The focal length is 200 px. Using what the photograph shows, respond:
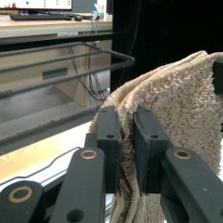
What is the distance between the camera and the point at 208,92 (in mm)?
145

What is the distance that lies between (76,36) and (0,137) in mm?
889

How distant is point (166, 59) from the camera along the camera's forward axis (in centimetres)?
148.1

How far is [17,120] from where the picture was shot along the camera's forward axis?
159.1cm

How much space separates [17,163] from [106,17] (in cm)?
167.6

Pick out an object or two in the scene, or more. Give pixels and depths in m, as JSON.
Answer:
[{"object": "towel", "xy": [179, 107], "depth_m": 0.136}]

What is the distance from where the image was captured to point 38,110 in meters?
1.73

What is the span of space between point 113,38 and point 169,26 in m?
0.40

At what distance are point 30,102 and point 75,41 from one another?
0.94 meters

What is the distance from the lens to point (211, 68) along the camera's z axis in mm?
146

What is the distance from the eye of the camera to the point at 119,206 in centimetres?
9.5

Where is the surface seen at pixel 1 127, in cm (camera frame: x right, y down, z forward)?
(-84.0, 12.4, 149.8)

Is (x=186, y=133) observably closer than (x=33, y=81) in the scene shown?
Yes

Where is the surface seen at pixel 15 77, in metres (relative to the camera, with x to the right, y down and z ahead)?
(-0.659, -0.232, 1.351)

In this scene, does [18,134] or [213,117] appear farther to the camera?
[18,134]

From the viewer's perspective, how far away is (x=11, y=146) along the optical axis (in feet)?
4.39

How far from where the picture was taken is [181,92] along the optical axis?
13.4 cm

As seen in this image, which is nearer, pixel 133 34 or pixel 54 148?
pixel 54 148
